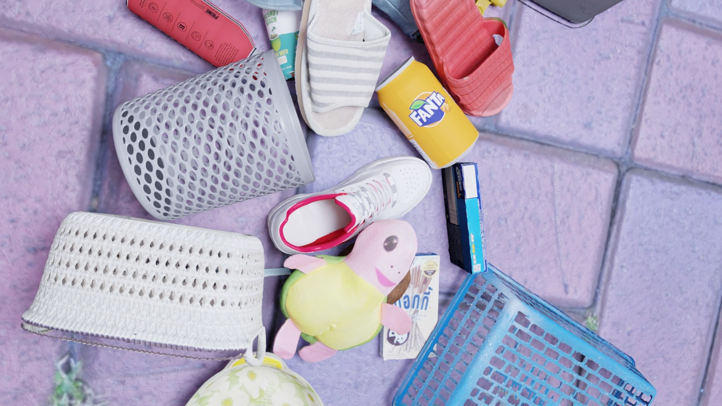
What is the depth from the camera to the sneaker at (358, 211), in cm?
67.2
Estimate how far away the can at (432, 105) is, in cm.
69.4
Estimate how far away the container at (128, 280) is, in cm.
58.3
